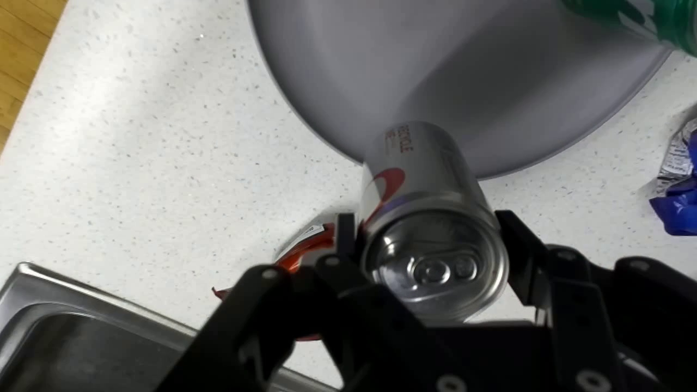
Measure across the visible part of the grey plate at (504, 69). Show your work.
Actual size ≈ 23.6 cm
Opposite edges: (280, 88), (640, 88)
Size in the image = 640 − 280 = 360 px
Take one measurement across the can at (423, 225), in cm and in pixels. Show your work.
Actual size ≈ 5.2 cm
Opposite edges: (361, 257), (484, 196)
Size in the image = √((484 − 361)² + (257 − 196)²) = 137 px
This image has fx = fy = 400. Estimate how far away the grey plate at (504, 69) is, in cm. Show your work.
Depth = focal length × actual size ÷ size in the image = 400 × 23.6 ÷ 360 = 26.2 cm
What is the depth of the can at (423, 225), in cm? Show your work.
Depth = focal length × actual size ÷ size in the image = 400 × 5.2 ÷ 137 = 15.2 cm
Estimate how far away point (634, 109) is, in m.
0.29
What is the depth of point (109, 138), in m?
0.29
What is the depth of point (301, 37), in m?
0.25
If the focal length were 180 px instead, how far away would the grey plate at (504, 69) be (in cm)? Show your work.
Depth = focal length × actual size ÷ size in the image = 180 × 23.6 ÷ 360 = 11.8 cm
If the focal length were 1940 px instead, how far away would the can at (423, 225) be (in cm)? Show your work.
Depth = focal length × actual size ÷ size in the image = 1940 × 5.2 ÷ 137 = 73.6 cm
